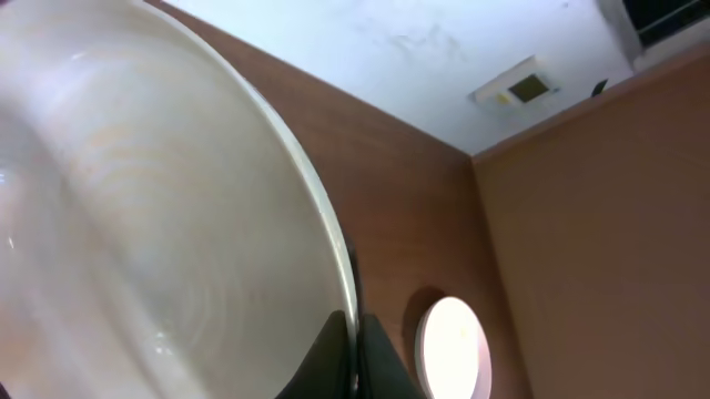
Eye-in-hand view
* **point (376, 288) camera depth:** 0.52 m
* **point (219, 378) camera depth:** 0.12 m
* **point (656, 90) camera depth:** 0.67 m
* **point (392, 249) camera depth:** 0.58 m
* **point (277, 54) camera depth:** 0.56 m
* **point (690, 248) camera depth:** 0.60 m
